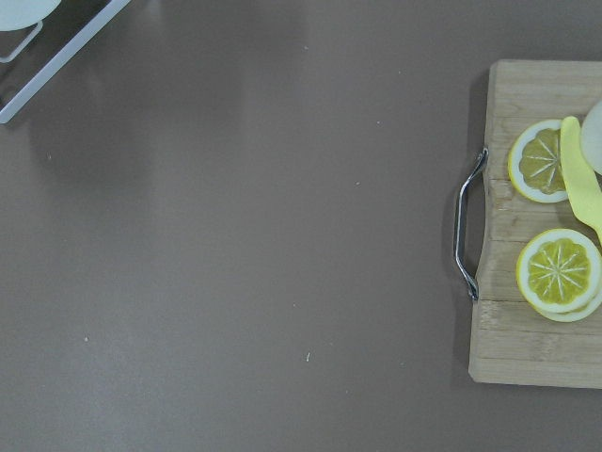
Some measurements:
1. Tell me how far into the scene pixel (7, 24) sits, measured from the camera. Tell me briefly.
Somewhere near 253 mm.
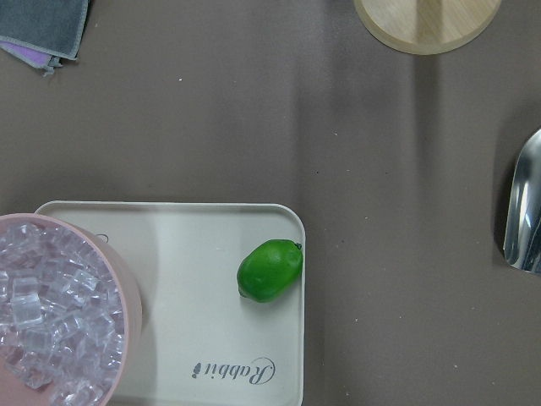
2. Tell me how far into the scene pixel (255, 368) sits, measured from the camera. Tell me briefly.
Somewhere near 402 mm.
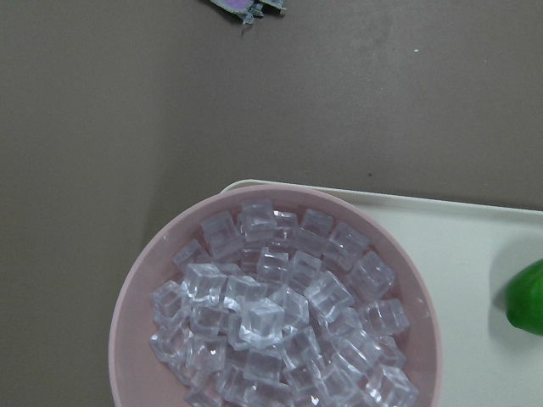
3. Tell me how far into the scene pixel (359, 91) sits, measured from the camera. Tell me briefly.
Somewhere near 355 mm.
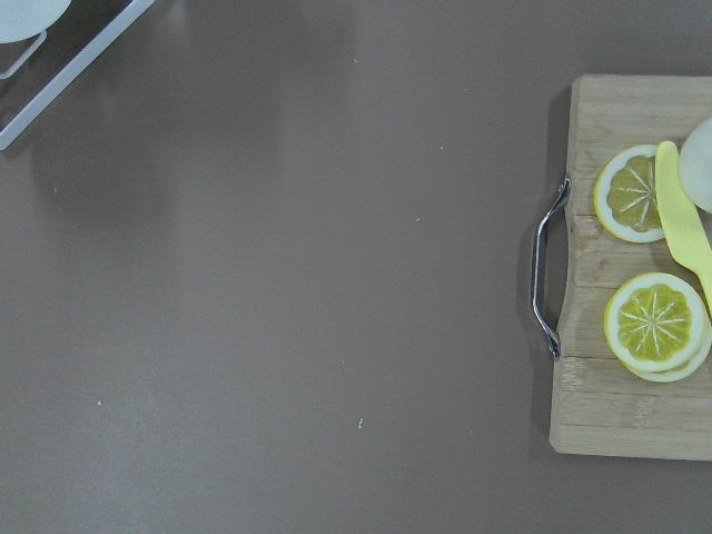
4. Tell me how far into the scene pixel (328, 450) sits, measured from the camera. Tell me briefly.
Somewhere near 355 mm.
